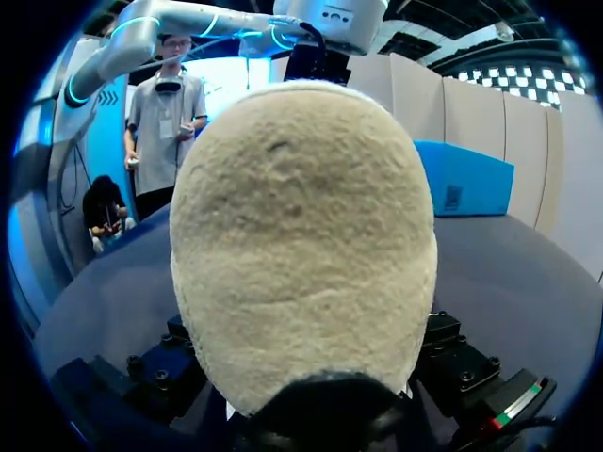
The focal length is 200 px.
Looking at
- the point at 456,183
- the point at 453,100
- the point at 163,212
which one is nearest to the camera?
the point at 456,183

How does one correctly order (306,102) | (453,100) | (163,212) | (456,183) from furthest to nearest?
(453,100)
(163,212)
(456,183)
(306,102)

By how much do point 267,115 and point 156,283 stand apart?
0.712 ft

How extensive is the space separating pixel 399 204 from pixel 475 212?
445mm

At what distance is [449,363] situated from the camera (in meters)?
0.044

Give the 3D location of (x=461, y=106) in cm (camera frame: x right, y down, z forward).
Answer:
(160.9, -137.5, 140.4)

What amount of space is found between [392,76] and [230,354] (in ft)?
6.611

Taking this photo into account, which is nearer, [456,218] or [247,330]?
[247,330]

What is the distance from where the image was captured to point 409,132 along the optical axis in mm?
1547

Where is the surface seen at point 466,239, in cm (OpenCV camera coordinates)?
(23.5, 1.2, 24.1)

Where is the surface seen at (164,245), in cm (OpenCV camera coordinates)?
(-22.8, 2.1, 23.7)

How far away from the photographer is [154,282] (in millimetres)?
162

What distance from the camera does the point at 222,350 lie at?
4.4cm

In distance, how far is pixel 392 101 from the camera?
55.59 inches

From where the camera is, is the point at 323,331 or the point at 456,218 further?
the point at 456,218

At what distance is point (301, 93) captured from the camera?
4.0 cm

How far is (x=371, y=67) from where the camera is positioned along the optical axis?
4.279 ft

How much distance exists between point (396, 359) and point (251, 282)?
0.153 ft

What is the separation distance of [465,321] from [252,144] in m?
0.183

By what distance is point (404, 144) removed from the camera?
0.047 m

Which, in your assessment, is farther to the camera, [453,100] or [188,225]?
[453,100]

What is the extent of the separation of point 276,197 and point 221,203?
0.56 inches

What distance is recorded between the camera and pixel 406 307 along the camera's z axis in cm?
4.8
